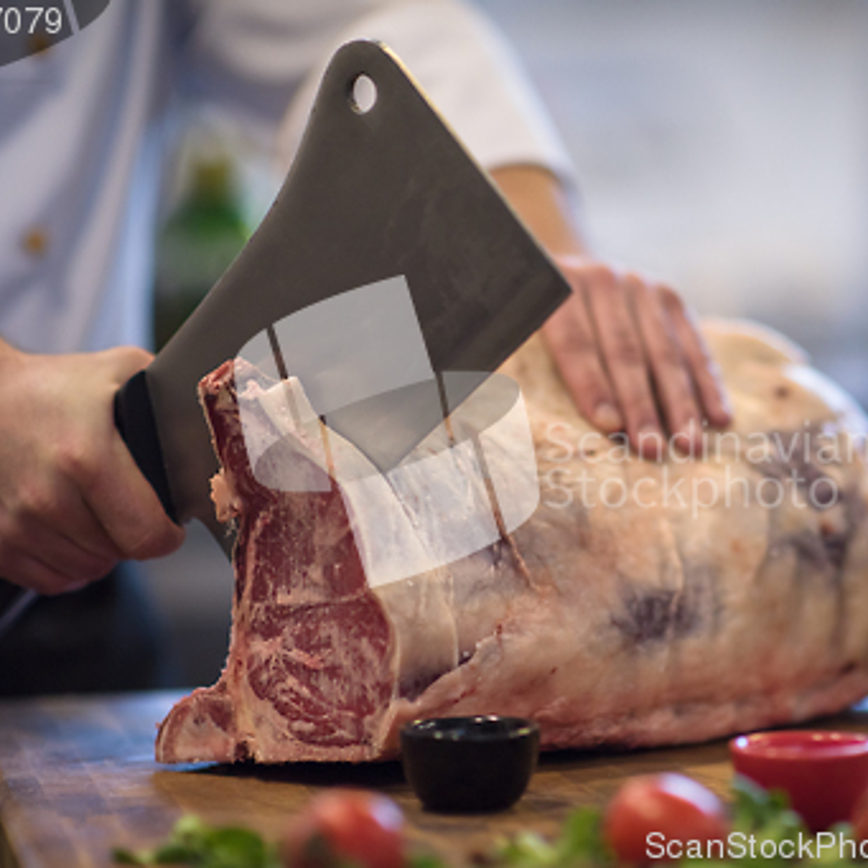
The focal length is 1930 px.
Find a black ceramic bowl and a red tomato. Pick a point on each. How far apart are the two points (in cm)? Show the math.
Black ceramic bowl: at (469, 762), depth ≈ 95.4 cm
Red tomato: at (663, 820), depth ≈ 85.1 cm
Gap in the image plane ≈ 9.0 cm
Depth gap = 95.4 - 85.1 = 10.3 cm
Straight-line distance = √(gap in the image plane² + depth gap²) = √(9.0² + 10.3²) = 13.7 cm
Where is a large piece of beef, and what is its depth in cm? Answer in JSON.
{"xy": [591, 586], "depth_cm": 109.6}
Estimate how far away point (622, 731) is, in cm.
111.7
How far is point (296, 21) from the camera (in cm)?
138.4
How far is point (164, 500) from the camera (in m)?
1.08
